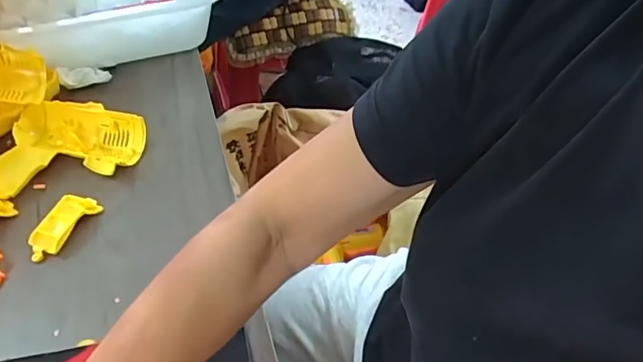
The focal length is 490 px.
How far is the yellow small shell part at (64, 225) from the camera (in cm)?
47.4
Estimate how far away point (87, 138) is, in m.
0.521
